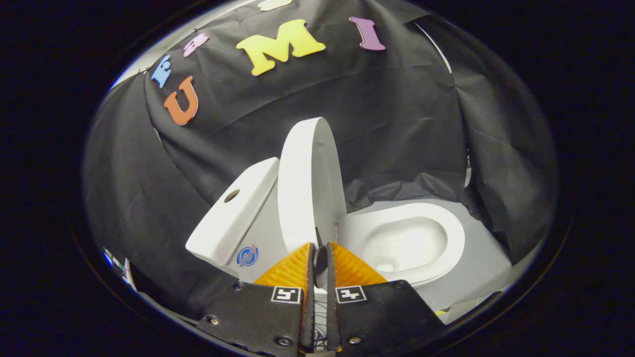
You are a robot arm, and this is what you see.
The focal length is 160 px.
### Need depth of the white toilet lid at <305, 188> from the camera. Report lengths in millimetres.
142 millimetres

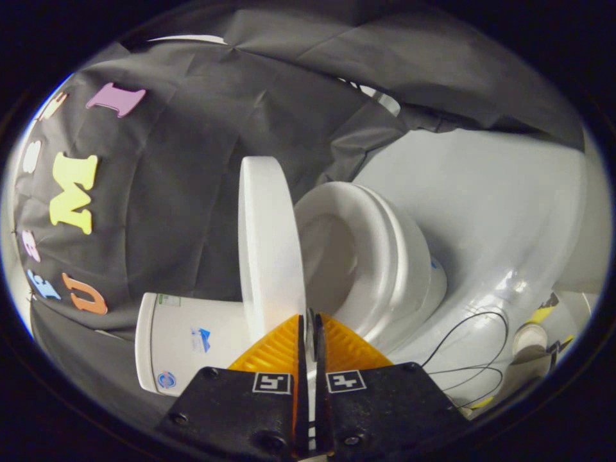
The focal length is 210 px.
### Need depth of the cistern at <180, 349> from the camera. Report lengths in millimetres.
337 millimetres

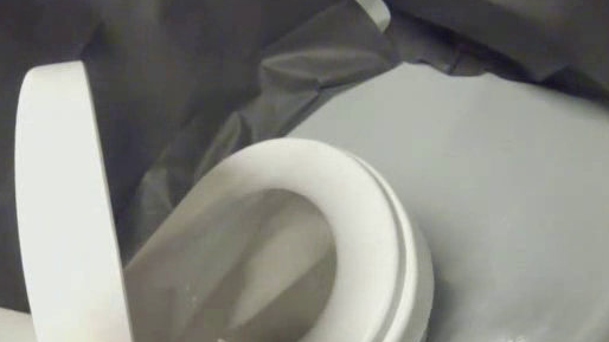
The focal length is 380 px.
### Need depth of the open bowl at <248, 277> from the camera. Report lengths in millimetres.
490 millimetres

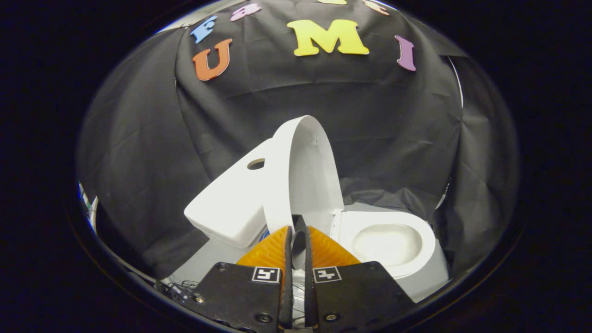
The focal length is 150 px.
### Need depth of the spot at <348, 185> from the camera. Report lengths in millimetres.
1150 millimetres

